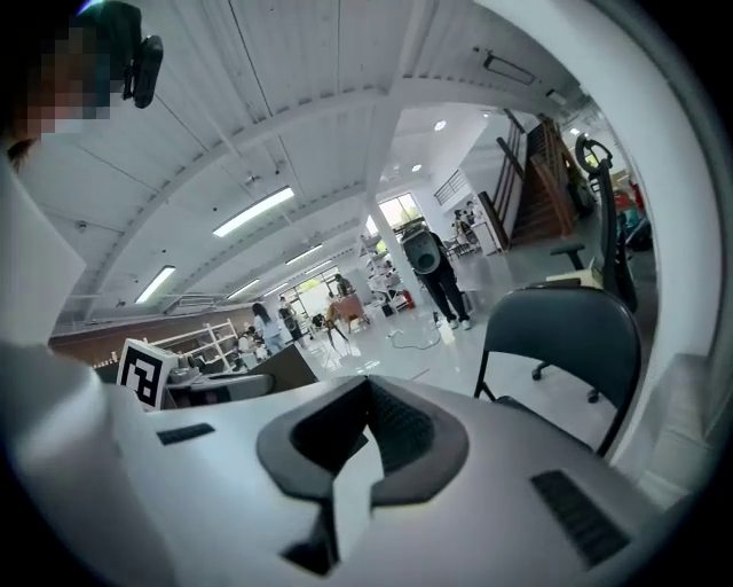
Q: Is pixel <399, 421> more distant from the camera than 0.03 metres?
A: Yep.
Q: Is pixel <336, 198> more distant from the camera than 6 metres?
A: Nope.
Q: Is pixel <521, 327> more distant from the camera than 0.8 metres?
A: Nope.
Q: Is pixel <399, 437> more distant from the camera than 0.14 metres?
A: Nope.
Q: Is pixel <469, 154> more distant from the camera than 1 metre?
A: Yep.
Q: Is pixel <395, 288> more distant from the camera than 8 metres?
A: Nope.
